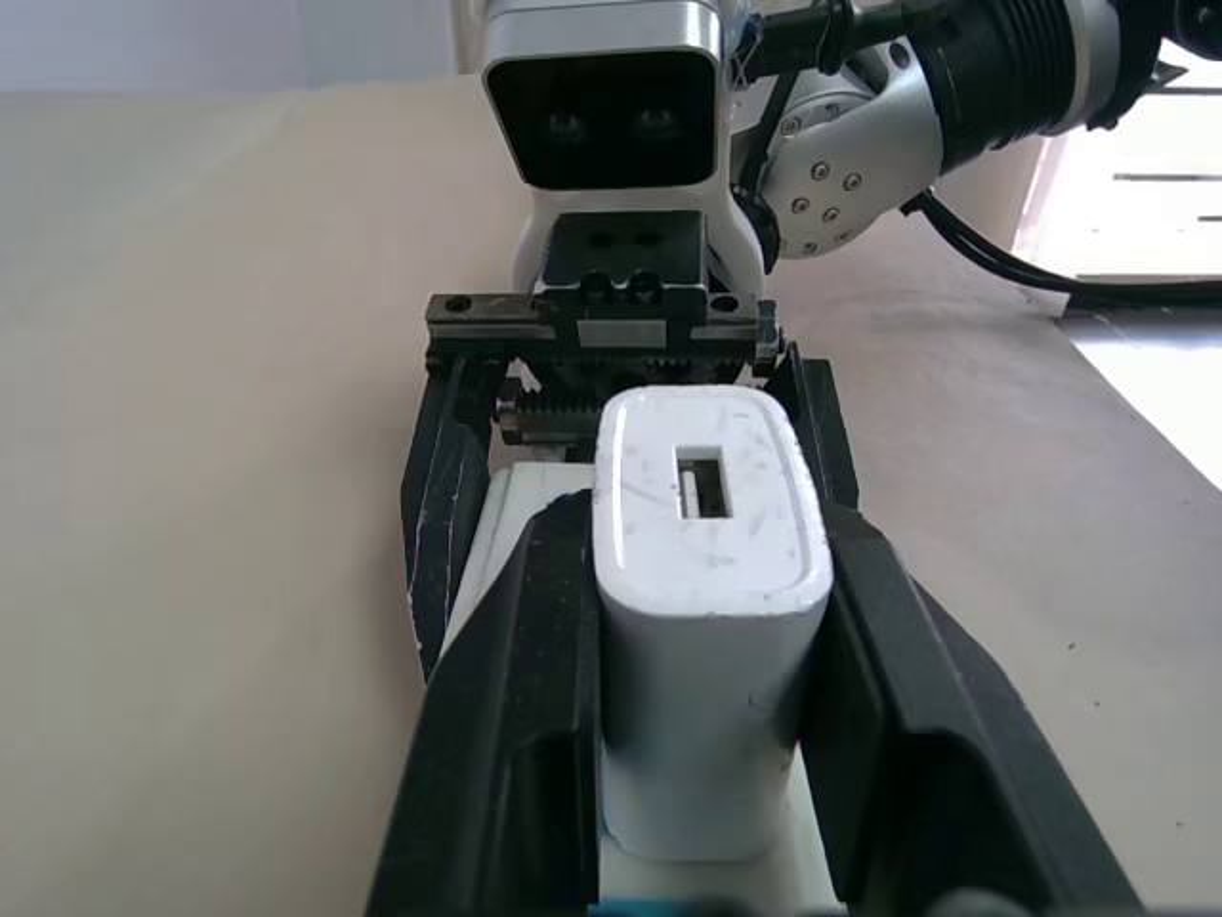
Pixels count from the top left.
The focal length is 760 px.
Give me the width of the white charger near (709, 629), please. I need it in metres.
0.020 m
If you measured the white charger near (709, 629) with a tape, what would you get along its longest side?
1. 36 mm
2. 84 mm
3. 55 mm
3
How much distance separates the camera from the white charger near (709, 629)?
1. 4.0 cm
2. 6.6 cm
2
